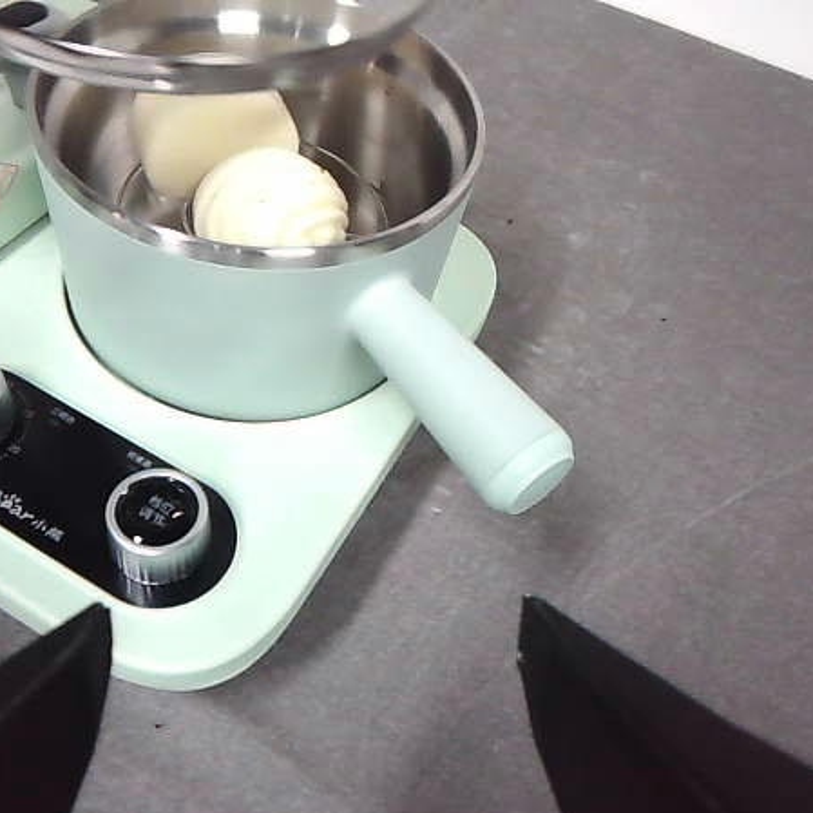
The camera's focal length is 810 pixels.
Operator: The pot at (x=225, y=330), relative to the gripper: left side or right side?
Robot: Left, I think.
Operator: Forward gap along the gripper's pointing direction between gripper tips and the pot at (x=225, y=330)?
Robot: Estimated 156 mm.
